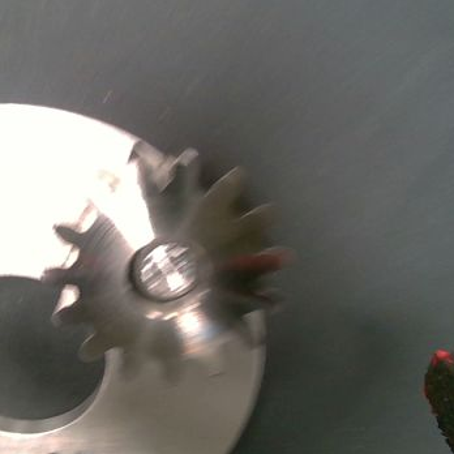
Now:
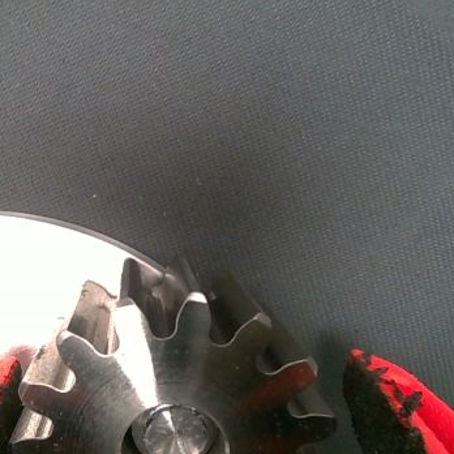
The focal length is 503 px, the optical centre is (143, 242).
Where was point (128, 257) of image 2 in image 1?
[135, 144]
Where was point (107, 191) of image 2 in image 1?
[118, 91]
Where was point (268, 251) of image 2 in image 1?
[250, 145]
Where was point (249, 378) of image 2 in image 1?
[229, 225]
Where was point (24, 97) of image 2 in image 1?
[50, 8]
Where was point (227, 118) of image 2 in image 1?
[219, 29]
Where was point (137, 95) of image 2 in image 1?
[144, 9]
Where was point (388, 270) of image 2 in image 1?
[350, 164]
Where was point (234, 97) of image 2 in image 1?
[225, 11]
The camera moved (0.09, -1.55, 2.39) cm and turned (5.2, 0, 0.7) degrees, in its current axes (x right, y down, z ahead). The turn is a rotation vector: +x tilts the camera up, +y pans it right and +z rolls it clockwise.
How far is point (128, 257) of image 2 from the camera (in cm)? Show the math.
Match in image 1: (135, 144)
Lens distortion: small
With the camera's turn undone = (135, 144) rotated by (-5.2, 0, -0.7) degrees = (134, 191)
Shift in y = 191 - 257 = -66 px
Pixels from centre = 191 - 242 = -51 px
Depth = (focal length × move down - pixels from centre × move ahead) / shift = (503 × (-1.55) - (-51) × 2.39) / (-66) = (-779.65 - (-121.89)) / (-66) = -657.76 / (-66) = 10.0 cm
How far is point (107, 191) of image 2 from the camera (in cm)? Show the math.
Match in image 1: (118, 91)
Lens distortion: small
With the camera's turn undone = (118, 91) rotated by (-5.2, 0, -0.7) degrees = (117, 140)
Shift in y = 140 - 191 = -51 px
Pixels from centre = 140 - 242 = -102 px
Depth = (focal length × move down - pixels from centre × move ahead) / shift = (503 × (-1.55) - (-102) × 2.39) / (-51) = (-779.65 - (-243.78)) / (-51) = -535.87 / (-51) = 10.5 cm
